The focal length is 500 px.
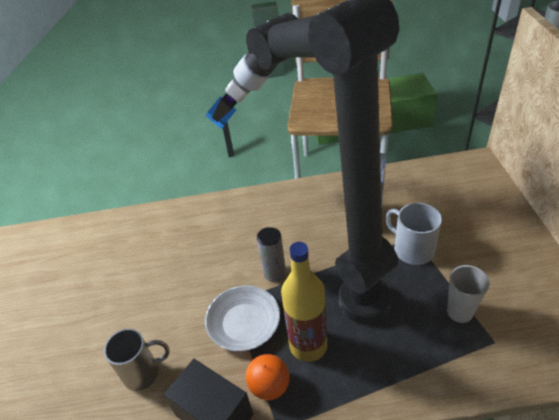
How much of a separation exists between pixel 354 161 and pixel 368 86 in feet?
0.413

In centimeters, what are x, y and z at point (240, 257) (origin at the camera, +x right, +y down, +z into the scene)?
(-9.3, 11.3, 118.5)

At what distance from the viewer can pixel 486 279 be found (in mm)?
953

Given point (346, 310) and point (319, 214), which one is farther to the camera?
point (319, 214)

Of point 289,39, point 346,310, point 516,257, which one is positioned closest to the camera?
point 289,39

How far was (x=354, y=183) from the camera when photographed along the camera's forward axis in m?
0.805

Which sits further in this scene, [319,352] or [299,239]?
[299,239]

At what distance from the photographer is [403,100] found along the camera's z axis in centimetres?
261.4

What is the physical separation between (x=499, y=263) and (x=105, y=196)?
2068 millimetres

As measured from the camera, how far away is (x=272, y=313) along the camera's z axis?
1.049 m

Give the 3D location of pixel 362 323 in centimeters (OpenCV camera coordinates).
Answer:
(17.0, 23.2, 102.4)

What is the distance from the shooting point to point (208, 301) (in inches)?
43.48

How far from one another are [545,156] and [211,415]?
89.3cm

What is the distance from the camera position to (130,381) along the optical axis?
0.943 m

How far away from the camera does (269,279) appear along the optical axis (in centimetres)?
111.8

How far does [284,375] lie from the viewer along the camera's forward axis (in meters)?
0.906

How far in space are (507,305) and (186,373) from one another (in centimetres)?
65.7
